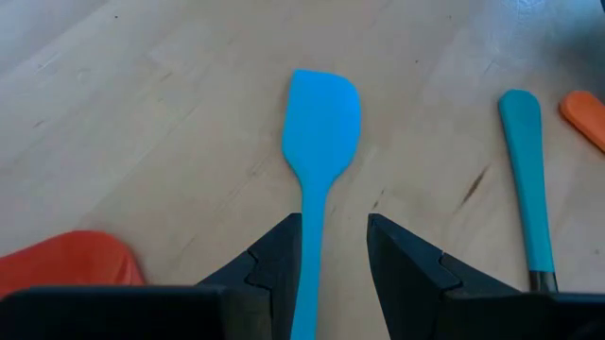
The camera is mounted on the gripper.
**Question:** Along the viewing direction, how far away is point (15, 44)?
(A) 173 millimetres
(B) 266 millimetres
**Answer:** A

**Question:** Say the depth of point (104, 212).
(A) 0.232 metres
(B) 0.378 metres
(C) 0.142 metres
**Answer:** C

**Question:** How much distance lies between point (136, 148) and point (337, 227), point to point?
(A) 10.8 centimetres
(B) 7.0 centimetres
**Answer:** A

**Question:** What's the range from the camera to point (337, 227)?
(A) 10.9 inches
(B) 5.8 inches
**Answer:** B

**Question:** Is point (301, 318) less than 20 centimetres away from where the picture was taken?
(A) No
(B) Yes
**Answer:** B

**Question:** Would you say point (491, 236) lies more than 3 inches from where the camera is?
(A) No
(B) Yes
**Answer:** B

